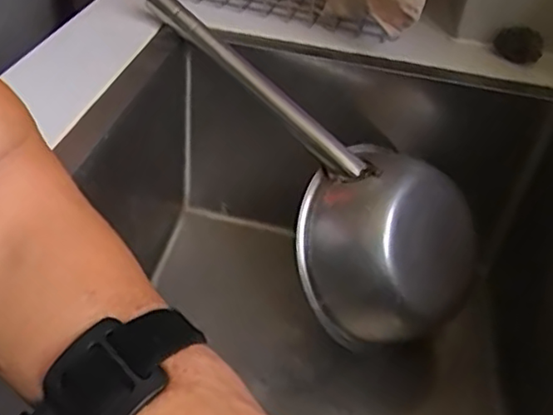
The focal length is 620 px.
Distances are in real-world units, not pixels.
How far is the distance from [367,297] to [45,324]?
334 mm

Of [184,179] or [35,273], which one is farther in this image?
[184,179]

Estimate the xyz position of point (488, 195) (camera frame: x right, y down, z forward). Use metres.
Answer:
(0.221, -0.015, 0.665)

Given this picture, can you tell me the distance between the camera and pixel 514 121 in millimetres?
579

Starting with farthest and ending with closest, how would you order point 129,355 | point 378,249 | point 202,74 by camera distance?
point 202,74 > point 378,249 > point 129,355

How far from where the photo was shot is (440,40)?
0.63m

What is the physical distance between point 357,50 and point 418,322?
0.852 feet

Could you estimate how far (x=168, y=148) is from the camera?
0.64 m

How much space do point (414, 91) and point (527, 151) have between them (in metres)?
0.12

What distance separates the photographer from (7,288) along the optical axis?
0.25 meters

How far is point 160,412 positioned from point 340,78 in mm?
469

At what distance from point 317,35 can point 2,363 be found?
452 millimetres

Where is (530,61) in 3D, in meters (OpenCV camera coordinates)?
(0.249, -0.143, 0.609)

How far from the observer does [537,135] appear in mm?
573

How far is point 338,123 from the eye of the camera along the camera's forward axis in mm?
628

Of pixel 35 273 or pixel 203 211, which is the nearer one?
pixel 35 273

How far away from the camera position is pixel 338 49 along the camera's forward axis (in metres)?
0.60

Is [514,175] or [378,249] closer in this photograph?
[378,249]

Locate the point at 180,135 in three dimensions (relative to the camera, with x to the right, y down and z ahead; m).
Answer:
(-0.098, -0.074, 0.623)

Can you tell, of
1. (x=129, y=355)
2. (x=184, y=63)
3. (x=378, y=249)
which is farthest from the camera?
(x=184, y=63)

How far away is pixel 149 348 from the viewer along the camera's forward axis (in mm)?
233

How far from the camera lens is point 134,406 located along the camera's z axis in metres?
0.22

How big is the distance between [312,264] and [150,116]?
0.746ft
